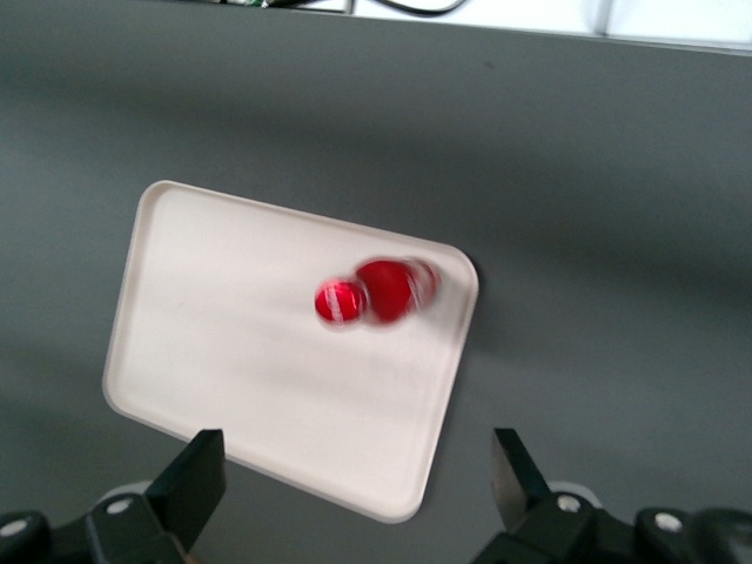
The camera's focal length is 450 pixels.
1. Measure the width of the tray from the image. Use centimeters.
27.4
2. What's the distance to the bottle from the camera position? Use centimeters.
30.1
3. What distance separates the tray from the camera? Use centimeters.
48.7
